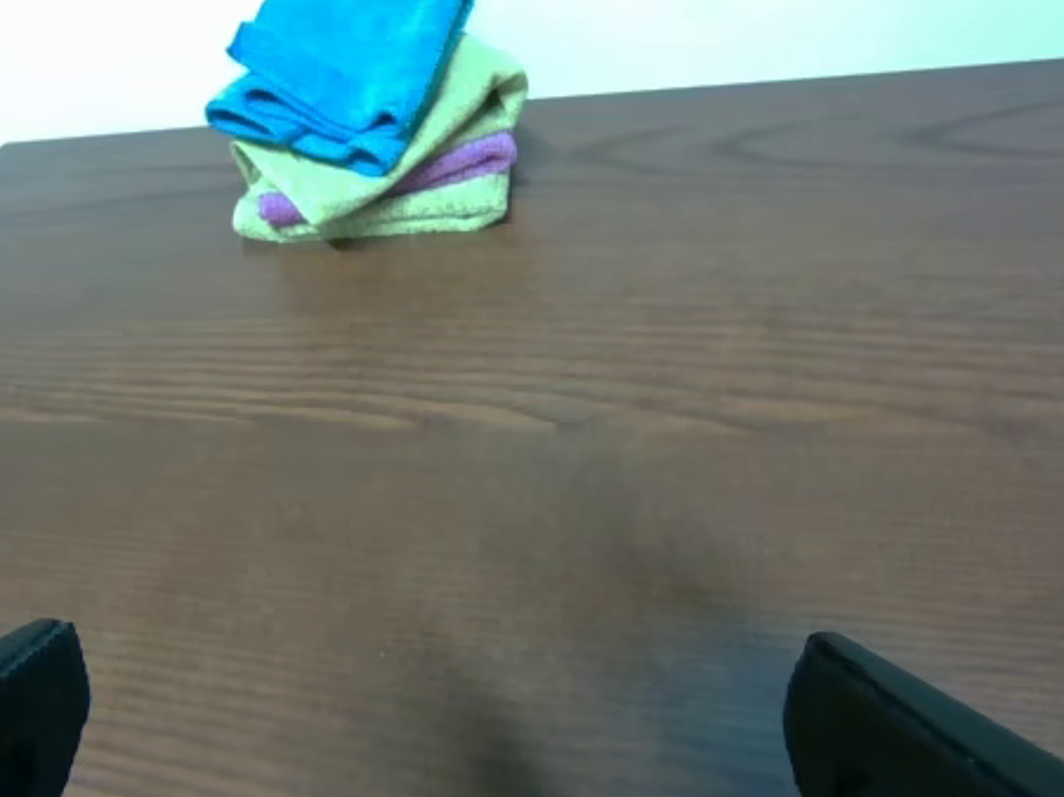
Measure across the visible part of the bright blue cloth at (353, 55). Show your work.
Physical span ≈ 10.9 cm
Endpoints: (256, 18), (435, 86)
Span in pixels = √((435 - 256)² + (86 - 18)²) = 191 px
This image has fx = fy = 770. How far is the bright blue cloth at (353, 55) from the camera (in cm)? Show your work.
Depth = focal length · physical span / span in pixels = 770 · 10.9 / 191 = 43.9 cm
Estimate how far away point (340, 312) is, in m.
0.41
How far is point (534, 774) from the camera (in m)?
0.22
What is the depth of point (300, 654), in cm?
26.2
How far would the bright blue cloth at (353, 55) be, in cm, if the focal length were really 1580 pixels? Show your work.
Depth = focal length · physical span / span in pixels = 1580 · 10.9 / 191 = 90.2 cm
